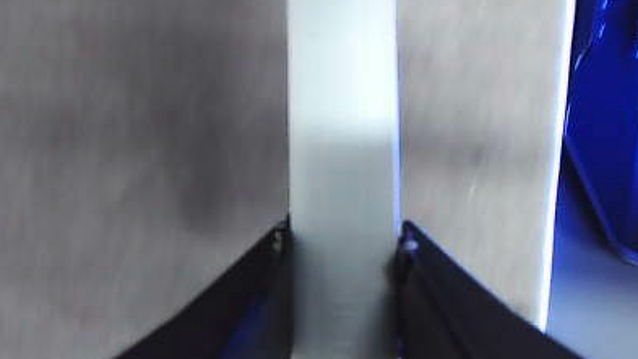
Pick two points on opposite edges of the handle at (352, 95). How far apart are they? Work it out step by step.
Real span: about 1.7 cm
Edges: (288, 96), (396, 95)
Span in pixels = sqrt((396 - 288)^2 + (96 - 95)^2) = 108 px
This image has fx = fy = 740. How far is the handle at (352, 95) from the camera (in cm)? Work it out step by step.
Depth = focal length * real span / span in pixels = 740 * 1.7 / 108 = 11.6 cm
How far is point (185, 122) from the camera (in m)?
0.239
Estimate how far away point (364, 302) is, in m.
0.117
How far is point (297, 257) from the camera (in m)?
0.119
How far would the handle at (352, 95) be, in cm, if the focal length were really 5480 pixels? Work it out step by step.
Depth = focal length * real span / span in pixels = 5480 * 1.7 / 108 = 86.3 cm
